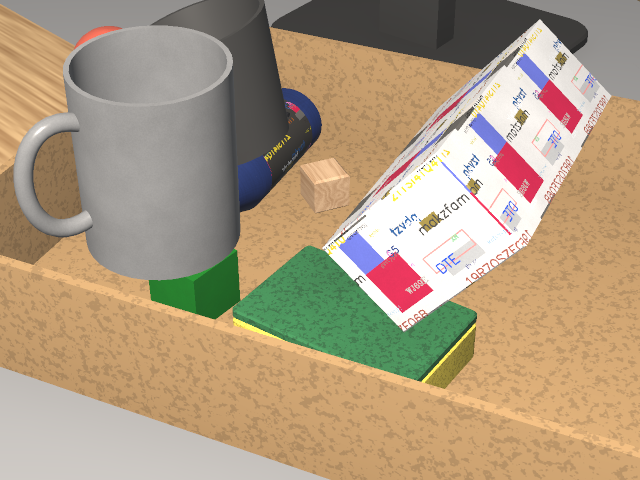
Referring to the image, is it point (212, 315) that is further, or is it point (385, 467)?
point (212, 315)

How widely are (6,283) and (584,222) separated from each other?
0.36 metres

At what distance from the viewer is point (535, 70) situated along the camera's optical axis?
2.153 feet

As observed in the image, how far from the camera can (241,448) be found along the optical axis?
600 mm

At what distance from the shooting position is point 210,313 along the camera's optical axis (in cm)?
67.4

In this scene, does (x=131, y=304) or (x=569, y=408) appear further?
(x=569, y=408)

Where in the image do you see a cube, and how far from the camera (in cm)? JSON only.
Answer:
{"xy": [325, 185], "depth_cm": 75.6}

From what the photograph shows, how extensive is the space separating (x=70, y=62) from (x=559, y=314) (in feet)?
1.00

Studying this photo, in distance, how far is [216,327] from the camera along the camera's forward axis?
561 mm

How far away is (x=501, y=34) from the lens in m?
0.96

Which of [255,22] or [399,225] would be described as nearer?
[399,225]

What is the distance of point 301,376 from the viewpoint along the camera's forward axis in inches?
21.76

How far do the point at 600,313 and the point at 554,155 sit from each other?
0.11 meters

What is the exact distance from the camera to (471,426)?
0.52m

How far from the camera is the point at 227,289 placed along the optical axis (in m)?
0.68

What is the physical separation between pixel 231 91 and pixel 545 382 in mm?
225

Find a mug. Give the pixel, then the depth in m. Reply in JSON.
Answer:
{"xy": [146, 152], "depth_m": 0.602}

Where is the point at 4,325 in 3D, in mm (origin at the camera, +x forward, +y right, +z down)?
(631, -166, 45)

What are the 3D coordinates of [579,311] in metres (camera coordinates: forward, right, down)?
(0.683, 0.148, 0.041)
